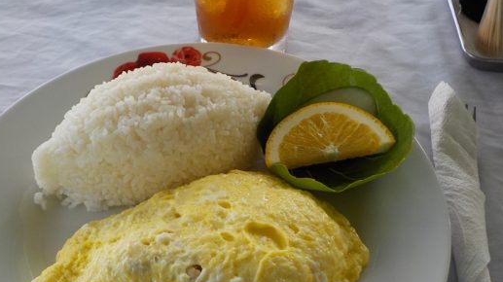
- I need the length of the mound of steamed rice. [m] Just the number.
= 0.133
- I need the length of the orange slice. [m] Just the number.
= 0.066
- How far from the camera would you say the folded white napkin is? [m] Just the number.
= 0.443
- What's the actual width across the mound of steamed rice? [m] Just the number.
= 0.066
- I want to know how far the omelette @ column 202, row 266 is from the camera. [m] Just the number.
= 0.394
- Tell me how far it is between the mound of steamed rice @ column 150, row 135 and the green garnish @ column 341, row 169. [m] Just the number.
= 0.107
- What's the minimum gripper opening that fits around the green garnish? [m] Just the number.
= 0.078
